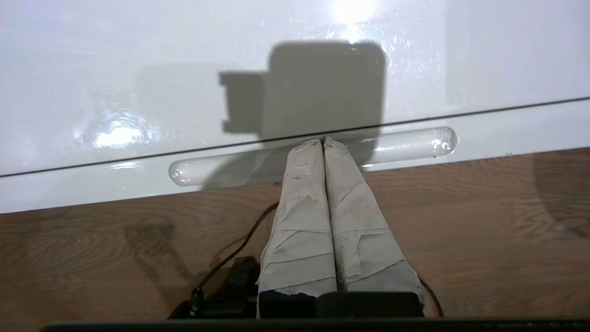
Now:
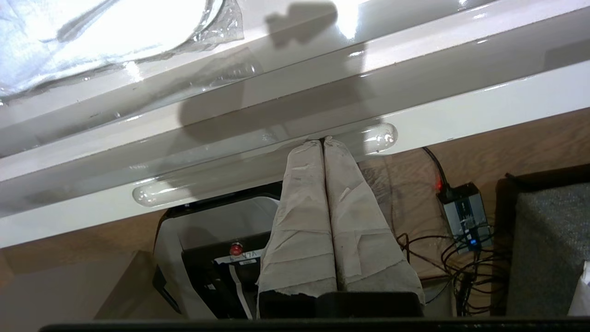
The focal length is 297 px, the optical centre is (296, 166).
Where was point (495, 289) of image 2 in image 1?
out of view
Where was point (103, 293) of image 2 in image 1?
out of view
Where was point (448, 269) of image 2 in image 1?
out of view
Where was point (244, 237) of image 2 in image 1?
out of view
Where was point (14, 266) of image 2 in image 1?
out of view
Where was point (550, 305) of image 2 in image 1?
out of view
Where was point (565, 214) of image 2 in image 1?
out of view
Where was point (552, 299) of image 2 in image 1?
out of view
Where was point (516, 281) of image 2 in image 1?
out of view
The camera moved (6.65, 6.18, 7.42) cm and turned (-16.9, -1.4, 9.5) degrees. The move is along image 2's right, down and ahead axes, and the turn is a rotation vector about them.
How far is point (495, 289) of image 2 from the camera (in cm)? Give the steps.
Match in image 1: out of view, so can't triangulate
Depth by eye ≈ 91.9 cm
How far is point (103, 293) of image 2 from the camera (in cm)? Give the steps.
Match in image 1: out of view, so can't triangulate
Depth by eye ≈ 88.4 cm
